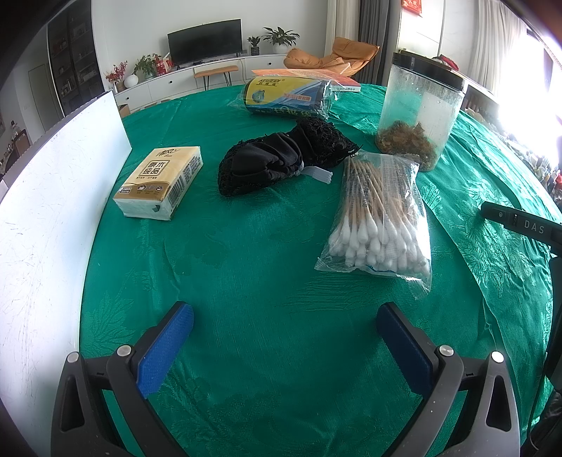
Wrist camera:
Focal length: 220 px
[request] Identify whichever of the tan tissue pack at 160,181 and the blue-and-yellow wrapped roll at 286,95 lies farther from the camera.
[reply] The blue-and-yellow wrapped roll
[request] Identify whichever of the spot at pixel 210,291 and the spot at pixel 274,229 lies farther from the camera.
[reply] The spot at pixel 274,229
[request] Identify whichever of the spot at pixel 272,120 and the spot at pixel 226,164 lies farther from the camera.
[reply] The spot at pixel 272,120
[request] Identify whichever of the spot at pixel 175,366 and the spot at pixel 211,274 lies farther from the camera.
[reply] The spot at pixel 211,274
[request] camera to the green tablecloth at 245,266 distance pls
[reply] About 0.129 meters
[request] what depth is the spot at pixel 278,255 at
[reply] About 0.135 meters
